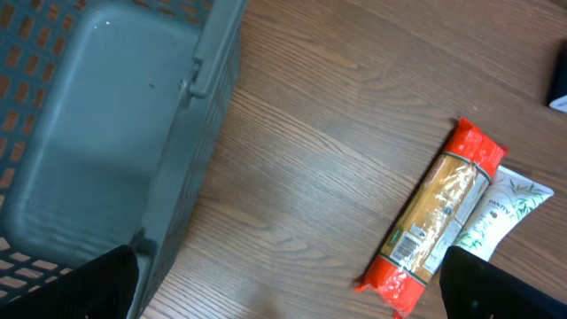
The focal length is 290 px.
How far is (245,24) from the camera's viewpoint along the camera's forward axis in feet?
1.447

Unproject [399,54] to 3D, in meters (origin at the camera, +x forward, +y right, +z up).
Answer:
(0.453, 0.181, 0.168)

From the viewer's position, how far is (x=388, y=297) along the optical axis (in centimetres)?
39.7

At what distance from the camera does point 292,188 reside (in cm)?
43.3

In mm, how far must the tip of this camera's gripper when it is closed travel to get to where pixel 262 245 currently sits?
346

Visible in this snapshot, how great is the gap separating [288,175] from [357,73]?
0.191 metres

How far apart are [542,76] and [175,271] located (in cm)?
65.4

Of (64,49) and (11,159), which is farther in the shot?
(64,49)

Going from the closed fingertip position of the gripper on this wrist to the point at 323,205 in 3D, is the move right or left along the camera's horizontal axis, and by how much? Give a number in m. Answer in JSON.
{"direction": "right", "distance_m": 0.060}

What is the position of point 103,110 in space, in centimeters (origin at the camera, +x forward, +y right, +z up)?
(41.0, -26.1, 7.2)

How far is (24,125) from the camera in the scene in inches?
14.57

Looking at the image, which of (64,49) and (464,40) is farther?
(464,40)

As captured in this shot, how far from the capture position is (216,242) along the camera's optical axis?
1.391ft

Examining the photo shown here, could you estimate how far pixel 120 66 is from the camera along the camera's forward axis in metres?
0.414

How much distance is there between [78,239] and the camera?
0.398m

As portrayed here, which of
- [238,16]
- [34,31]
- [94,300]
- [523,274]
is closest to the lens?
[94,300]

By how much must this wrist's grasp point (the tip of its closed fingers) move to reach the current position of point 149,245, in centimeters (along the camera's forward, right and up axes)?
(6.3, -7.4, -1.3)

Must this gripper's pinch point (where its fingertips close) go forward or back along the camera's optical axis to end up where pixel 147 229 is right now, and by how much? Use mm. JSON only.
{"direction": "forward", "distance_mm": 62}

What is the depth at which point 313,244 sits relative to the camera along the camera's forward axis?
43.1 cm

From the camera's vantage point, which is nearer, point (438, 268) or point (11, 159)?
point (11, 159)

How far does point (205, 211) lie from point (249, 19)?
300 mm

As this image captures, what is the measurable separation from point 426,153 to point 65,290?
470mm

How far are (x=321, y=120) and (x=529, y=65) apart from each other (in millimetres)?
357

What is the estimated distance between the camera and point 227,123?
433mm

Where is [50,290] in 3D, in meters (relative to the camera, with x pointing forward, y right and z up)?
(0.062, -0.051, -0.028)

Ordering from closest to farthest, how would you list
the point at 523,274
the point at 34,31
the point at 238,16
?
the point at 238,16, the point at 34,31, the point at 523,274

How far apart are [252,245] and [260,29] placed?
329 mm
